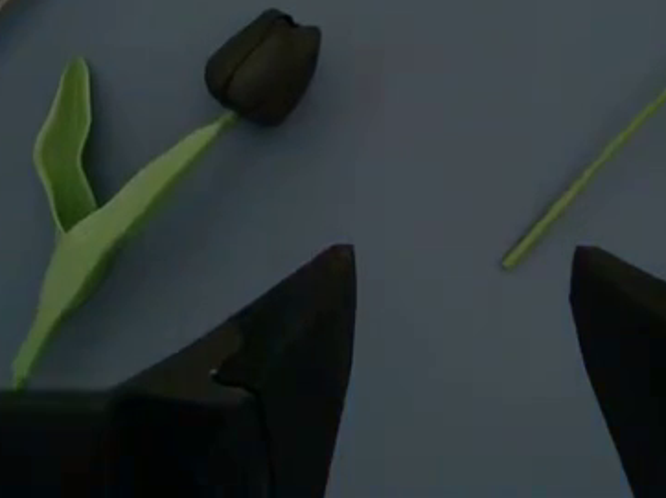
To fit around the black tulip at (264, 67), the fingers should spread 35 mm.
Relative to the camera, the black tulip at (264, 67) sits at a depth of 221 mm.
